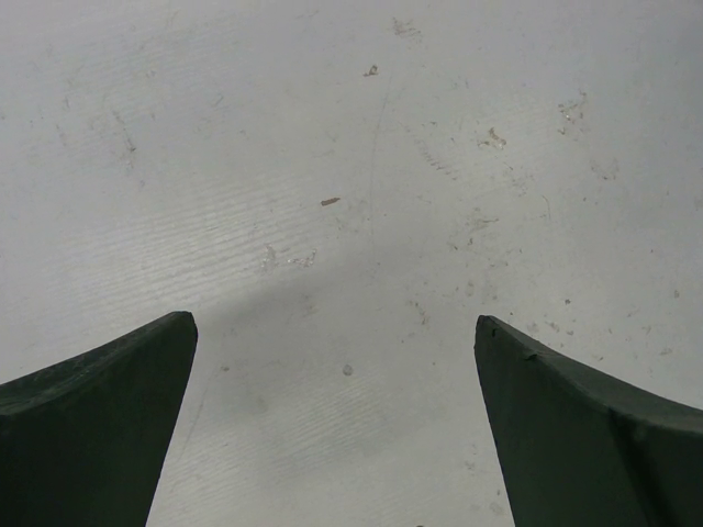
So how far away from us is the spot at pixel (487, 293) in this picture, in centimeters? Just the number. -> 32.8
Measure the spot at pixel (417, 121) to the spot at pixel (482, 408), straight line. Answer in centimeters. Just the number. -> 20.1
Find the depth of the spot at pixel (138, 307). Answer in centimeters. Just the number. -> 28.3
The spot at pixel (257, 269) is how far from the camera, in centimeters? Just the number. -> 29.8
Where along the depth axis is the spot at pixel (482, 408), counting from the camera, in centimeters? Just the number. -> 32.5
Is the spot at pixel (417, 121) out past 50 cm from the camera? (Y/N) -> N.
